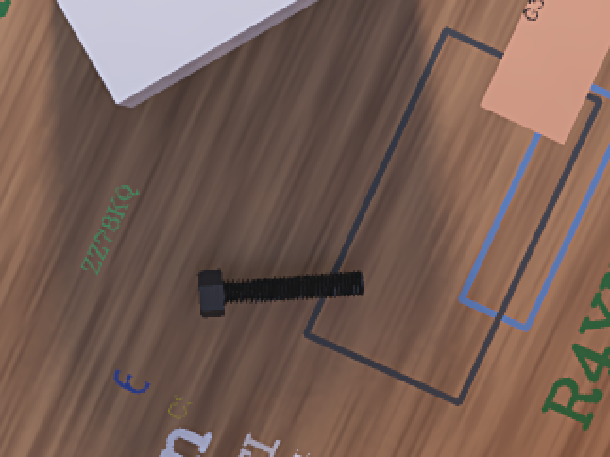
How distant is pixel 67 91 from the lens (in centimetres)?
19.3

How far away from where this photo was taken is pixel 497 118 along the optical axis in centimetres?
20.8

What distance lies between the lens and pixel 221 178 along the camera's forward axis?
0.201 metres

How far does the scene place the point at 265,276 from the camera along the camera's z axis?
0.205 m

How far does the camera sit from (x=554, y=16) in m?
0.207

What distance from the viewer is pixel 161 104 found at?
0.646 ft

